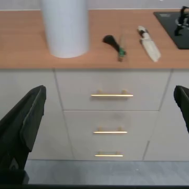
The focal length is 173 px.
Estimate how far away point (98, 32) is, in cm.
66.5
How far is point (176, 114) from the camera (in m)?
0.677
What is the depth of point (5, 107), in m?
0.672
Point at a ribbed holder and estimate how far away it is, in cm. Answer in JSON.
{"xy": [64, 29], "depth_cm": 47.0}
